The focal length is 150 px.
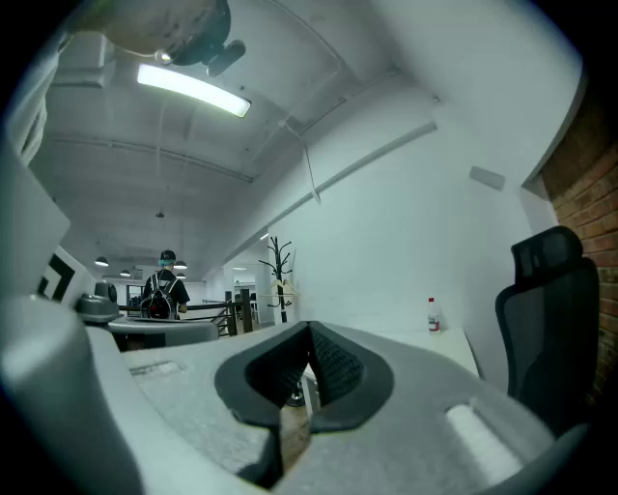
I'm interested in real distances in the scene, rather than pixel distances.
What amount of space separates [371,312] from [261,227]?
202.8 cm

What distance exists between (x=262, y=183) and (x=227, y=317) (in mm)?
3107

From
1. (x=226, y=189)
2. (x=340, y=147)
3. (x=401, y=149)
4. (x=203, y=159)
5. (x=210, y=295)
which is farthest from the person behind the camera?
(x=210, y=295)

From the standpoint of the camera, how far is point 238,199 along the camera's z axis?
137.02 inches

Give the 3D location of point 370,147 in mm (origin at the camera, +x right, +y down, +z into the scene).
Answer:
(555, -890, 1097)

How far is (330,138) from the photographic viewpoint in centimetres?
145.0

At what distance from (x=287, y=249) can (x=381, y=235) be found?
1.196 m

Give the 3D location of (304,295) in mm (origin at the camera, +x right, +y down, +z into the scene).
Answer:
(-39, 533, 1556)

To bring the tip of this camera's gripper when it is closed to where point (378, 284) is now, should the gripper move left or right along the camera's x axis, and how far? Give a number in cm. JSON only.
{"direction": "right", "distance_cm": 53.4}

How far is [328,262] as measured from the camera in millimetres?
1381

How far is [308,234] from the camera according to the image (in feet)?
5.340

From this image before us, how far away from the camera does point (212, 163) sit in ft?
7.457

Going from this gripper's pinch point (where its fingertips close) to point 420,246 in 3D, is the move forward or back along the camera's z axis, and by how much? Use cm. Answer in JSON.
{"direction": "forward", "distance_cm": 73.1}

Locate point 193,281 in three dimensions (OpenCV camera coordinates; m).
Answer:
(-5.226, 1.591, 5.554)

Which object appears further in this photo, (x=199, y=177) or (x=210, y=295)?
(x=210, y=295)

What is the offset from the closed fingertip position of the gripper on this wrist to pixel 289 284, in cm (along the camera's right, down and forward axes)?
(-19.3, 34.4, 138.9)

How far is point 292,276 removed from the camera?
1.750m

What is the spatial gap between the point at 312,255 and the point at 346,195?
27.56 inches

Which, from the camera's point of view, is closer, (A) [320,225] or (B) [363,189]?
(B) [363,189]

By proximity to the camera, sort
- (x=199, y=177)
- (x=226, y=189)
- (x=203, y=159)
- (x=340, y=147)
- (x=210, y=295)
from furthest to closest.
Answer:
(x=210, y=295) → (x=226, y=189) → (x=199, y=177) → (x=203, y=159) → (x=340, y=147)

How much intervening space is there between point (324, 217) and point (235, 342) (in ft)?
4.844

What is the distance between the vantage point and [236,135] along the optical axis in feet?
6.149

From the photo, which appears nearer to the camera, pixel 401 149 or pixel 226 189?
pixel 401 149

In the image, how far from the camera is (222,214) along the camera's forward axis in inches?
159.80

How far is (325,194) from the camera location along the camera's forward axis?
59.34 inches

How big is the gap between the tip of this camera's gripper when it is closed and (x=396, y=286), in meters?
1.055

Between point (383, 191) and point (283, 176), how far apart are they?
1556mm
